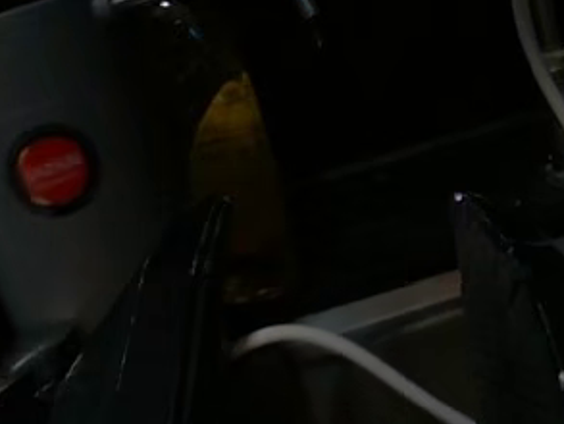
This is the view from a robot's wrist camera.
Input: Depth to the surface at (239, 353), please.
Output: About 48.1 cm.
Input: distance from camera to the surface at (341, 315)?
Output: About 52.4 cm.
Input: How much more remote from the camera is the surface at (524, 35) than the surface at (99, 340)?
Output: About 37.8 cm.
Input: Need depth of the surface at (208, 141) from the camera.
Output: About 52.7 cm.
Input: Work out how far the surface at (122, 305) is from the camera's viewpoint.
Output: About 8.4 cm.
Input: Checking: how far is the surface at (543, 185) from the surface at (341, 315)?
Output: About 19.3 cm.
